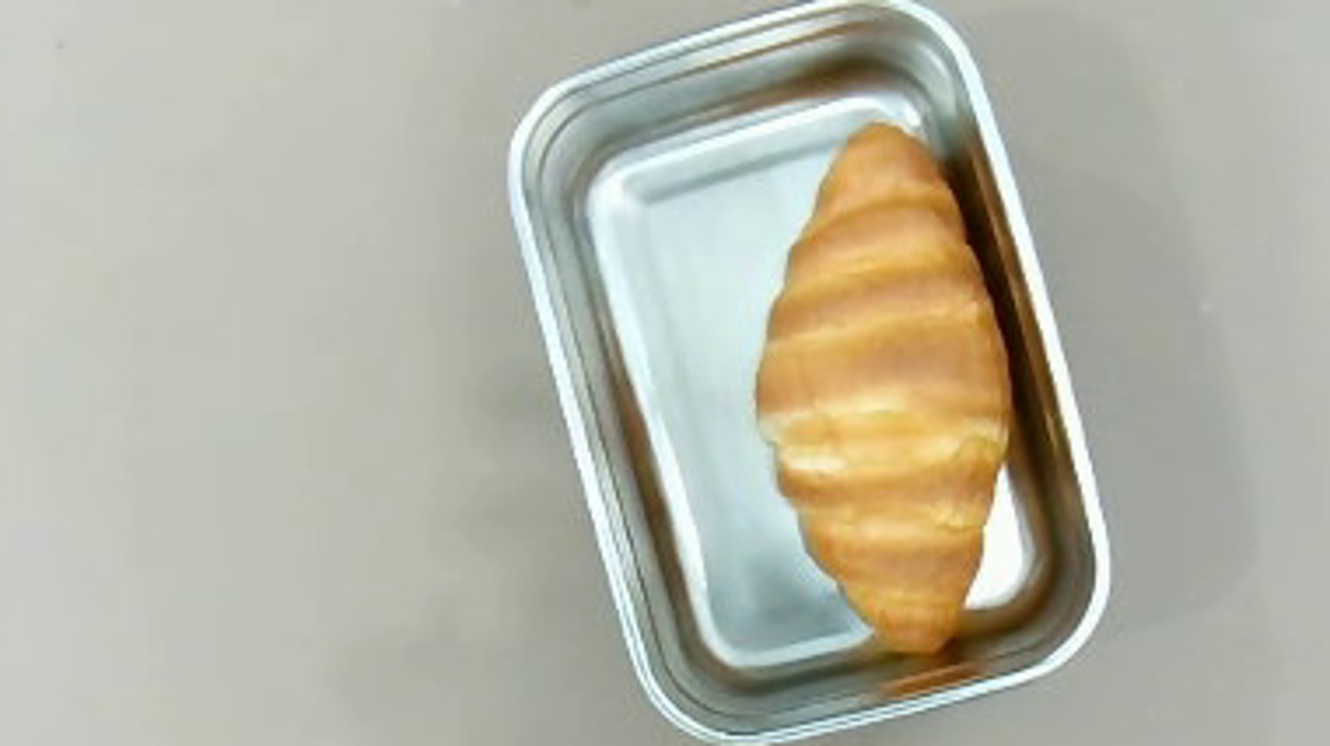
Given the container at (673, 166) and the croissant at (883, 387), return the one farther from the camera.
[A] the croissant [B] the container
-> B
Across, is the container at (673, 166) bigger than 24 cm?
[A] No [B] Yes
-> A
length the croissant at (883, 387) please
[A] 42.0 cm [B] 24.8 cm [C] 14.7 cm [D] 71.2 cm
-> C
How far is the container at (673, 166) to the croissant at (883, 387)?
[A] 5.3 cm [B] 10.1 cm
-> B
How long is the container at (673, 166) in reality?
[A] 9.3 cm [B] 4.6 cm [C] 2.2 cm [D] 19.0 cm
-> D
